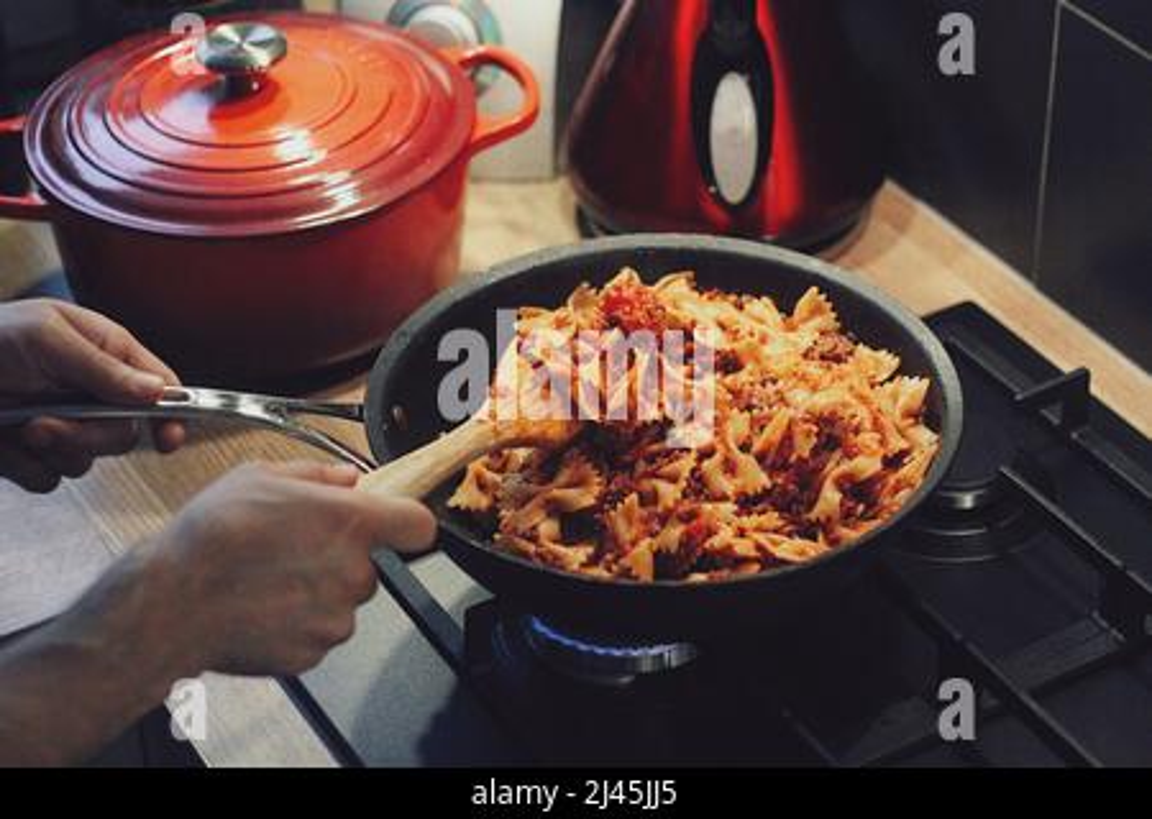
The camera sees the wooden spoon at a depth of 130 cm.
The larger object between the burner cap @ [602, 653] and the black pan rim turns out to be the black pan rim.
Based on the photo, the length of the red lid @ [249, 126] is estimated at 23 cm.
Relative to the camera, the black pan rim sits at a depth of 144 cm.
